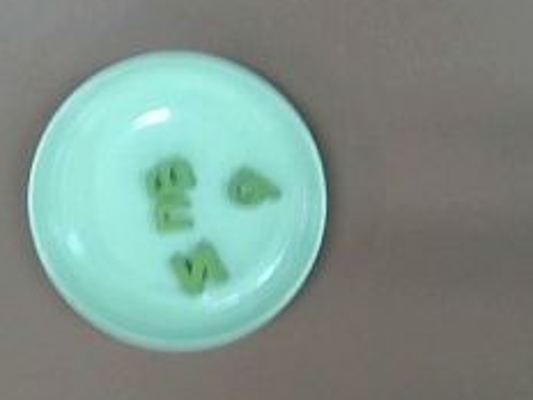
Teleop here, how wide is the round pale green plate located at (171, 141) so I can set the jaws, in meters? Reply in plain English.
The real width of the round pale green plate located at (171, 141) is roughly 0.199 meters.
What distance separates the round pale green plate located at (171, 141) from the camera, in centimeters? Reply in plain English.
From where the picture was taken, the round pale green plate located at (171, 141) is about 61.3 centimeters away.
